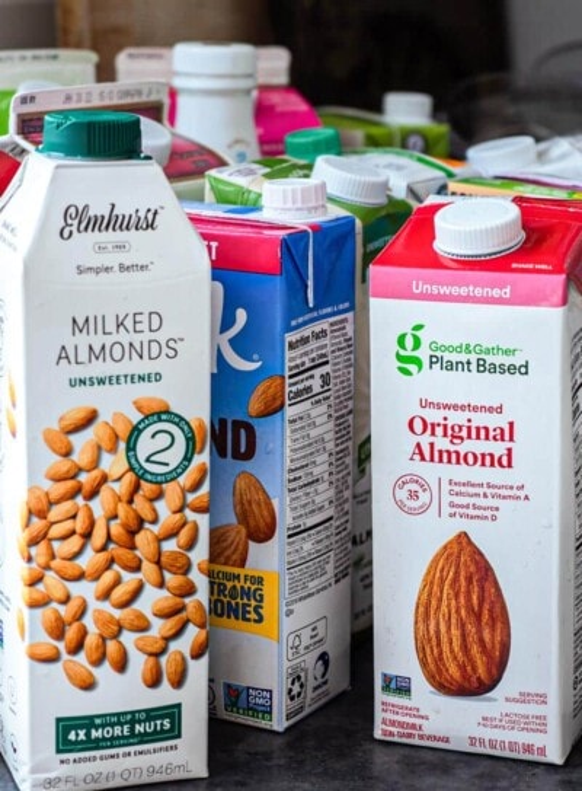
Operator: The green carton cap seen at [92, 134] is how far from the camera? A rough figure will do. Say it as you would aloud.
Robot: Eighty-nine centimetres
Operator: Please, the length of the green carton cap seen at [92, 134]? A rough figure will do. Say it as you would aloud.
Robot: Four centimetres
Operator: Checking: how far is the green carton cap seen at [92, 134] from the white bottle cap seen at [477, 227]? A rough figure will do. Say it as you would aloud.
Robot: Fifteen centimetres
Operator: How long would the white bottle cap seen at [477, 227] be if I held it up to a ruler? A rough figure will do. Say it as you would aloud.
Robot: Three centimetres
